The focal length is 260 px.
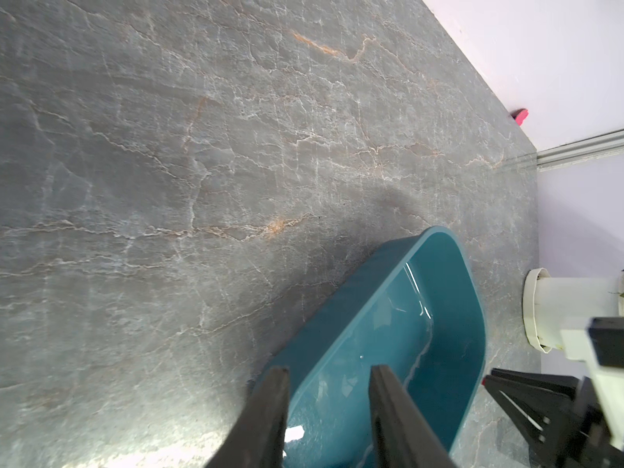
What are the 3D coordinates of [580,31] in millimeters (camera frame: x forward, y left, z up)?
(389, -424, 299)

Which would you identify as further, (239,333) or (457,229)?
(457,229)

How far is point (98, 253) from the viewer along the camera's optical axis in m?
0.15

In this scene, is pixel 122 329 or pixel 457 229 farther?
pixel 457 229

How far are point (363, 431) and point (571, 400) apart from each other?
187 mm

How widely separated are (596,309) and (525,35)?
0.45 meters

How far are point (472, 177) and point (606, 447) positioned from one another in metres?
0.33

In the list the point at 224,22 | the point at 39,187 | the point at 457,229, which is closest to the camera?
the point at 39,187

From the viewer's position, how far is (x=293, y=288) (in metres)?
0.22

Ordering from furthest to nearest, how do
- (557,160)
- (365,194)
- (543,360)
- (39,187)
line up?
(557,160)
(543,360)
(365,194)
(39,187)

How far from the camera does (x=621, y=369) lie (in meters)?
0.20

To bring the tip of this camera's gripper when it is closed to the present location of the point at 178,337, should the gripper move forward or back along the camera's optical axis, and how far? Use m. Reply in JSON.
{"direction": "forward", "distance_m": 0.076}

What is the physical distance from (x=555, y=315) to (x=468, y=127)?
36.7cm

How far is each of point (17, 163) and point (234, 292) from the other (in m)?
0.13

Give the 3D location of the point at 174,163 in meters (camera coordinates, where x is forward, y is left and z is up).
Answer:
(0.176, 0.089, 0.043)

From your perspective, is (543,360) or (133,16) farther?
(543,360)

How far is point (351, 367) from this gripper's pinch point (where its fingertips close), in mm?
166

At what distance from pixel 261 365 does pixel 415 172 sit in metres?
0.27

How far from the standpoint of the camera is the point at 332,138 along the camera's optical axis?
0.25 m

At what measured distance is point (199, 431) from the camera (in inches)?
6.85

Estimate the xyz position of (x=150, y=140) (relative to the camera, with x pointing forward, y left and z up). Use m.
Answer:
(0.169, 0.101, 0.055)

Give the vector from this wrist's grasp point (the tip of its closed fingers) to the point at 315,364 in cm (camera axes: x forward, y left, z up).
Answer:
(6.0, 0.2, -2.2)

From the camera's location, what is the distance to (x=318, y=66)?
248 millimetres

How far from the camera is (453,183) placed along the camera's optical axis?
37.9 cm

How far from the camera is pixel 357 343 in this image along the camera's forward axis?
9.84 inches

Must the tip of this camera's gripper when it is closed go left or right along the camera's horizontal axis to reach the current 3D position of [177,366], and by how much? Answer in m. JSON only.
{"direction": "left", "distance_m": 0.089}

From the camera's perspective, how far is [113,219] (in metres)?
0.16
